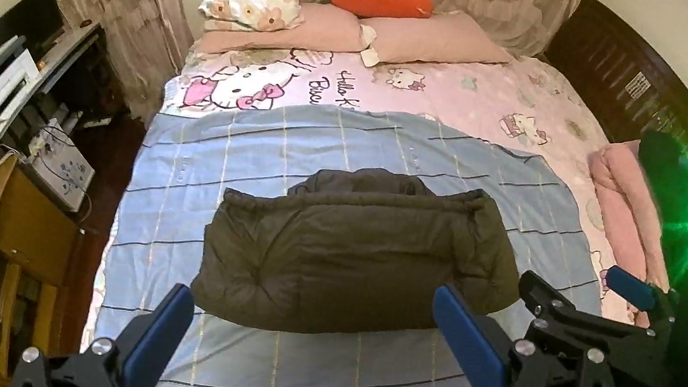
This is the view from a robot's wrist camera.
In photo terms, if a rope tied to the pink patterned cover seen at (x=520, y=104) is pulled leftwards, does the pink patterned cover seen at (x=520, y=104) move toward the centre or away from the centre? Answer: toward the centre
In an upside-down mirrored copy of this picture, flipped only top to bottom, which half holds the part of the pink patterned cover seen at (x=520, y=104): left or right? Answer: right
